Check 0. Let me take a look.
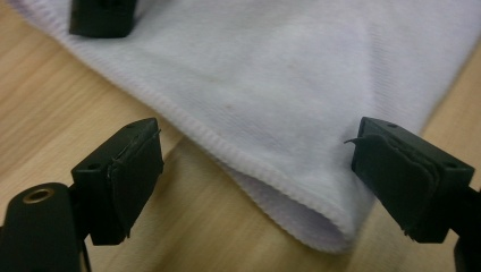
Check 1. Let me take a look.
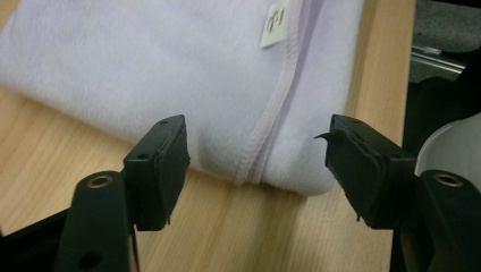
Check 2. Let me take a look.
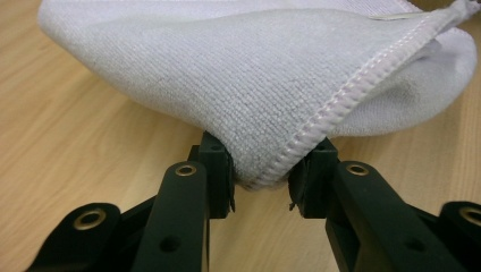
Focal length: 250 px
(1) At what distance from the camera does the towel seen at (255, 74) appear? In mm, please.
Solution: 86
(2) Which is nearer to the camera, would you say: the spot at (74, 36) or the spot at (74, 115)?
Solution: spot at (74, 36)
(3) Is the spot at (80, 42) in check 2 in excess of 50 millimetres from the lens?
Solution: Yes.
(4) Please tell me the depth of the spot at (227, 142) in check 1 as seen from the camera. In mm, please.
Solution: 100
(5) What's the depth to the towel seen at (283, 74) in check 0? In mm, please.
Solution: 108
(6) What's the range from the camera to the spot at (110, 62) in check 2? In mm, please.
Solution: 102
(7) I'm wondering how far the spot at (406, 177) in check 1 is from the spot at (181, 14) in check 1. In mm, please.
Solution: 127
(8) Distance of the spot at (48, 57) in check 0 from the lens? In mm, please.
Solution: 119
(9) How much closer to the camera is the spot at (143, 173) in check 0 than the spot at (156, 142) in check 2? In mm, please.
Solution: 105
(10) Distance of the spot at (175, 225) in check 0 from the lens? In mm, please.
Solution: 91
